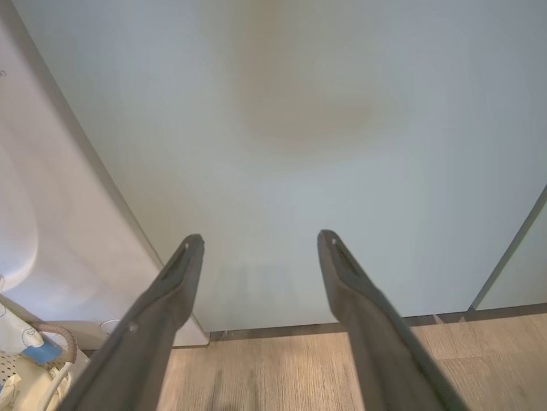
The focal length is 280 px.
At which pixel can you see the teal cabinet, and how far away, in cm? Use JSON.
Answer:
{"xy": [325, 113], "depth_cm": 21.7}

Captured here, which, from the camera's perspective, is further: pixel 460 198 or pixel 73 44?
pixel 460 198

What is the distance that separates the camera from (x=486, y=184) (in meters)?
0.276

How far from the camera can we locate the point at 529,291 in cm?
41.4

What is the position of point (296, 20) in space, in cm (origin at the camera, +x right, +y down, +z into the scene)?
(1.5, -11.8, 17.5)

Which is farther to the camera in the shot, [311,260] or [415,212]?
[311,260]

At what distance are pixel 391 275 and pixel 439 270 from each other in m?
0.063

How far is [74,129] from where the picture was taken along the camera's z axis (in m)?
0.214

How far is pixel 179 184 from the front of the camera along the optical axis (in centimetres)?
25.3

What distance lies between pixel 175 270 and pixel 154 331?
2.0 centimetres

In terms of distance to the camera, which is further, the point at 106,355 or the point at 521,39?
the point at 521,39

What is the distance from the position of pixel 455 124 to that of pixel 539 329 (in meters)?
0.503

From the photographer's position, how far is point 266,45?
0.183 m

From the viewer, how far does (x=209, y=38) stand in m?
0.178

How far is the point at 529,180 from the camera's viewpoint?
0.275 meters

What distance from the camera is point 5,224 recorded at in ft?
0.991

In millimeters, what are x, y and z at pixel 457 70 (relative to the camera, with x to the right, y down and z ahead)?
(134, -98, 202)

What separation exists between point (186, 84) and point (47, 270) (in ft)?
1.025
